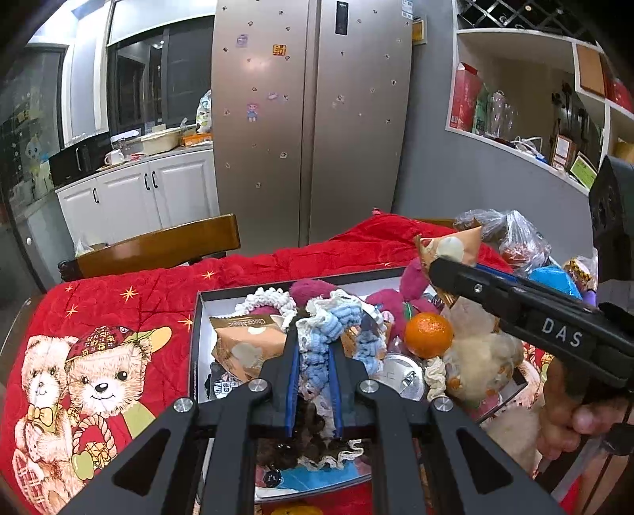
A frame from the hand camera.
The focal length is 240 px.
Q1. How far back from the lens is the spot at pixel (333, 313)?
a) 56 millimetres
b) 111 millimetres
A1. b

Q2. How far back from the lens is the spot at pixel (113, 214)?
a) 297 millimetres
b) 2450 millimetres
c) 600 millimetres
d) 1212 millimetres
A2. d

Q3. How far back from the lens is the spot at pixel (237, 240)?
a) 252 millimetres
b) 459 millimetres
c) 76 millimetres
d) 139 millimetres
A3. b

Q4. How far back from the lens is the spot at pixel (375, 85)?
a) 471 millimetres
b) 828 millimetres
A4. b

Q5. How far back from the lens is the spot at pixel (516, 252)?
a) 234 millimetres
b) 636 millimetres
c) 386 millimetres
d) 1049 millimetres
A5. c

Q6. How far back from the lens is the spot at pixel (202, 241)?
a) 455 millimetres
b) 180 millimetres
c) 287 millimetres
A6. a

